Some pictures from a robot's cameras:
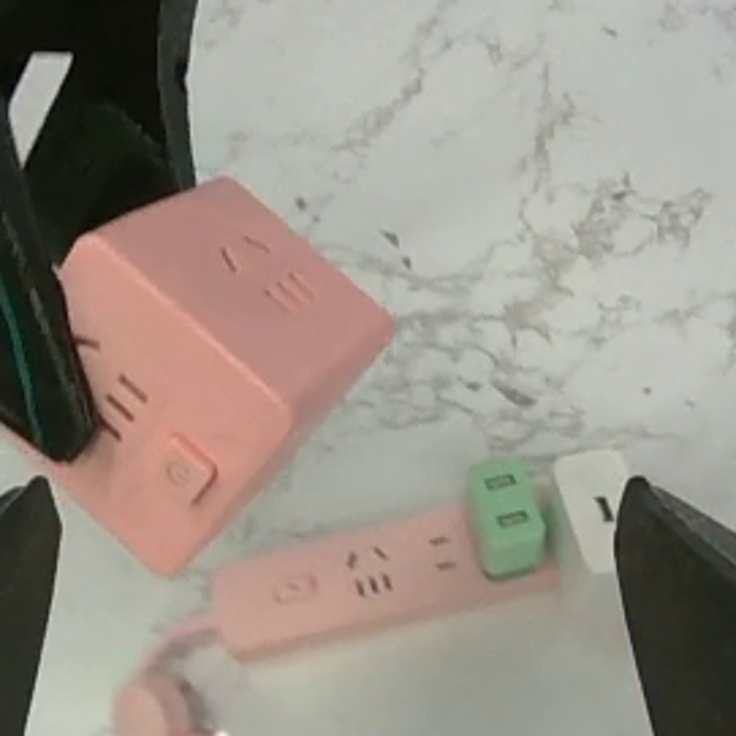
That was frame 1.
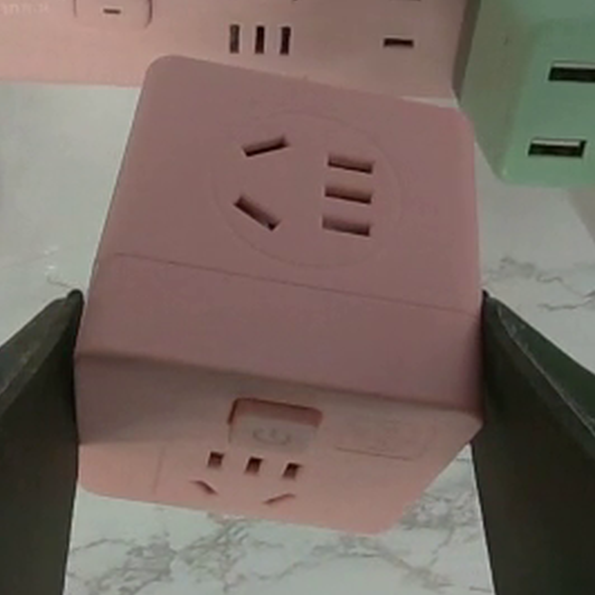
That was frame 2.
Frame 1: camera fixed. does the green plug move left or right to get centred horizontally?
left
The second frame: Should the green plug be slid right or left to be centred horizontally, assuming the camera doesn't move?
left
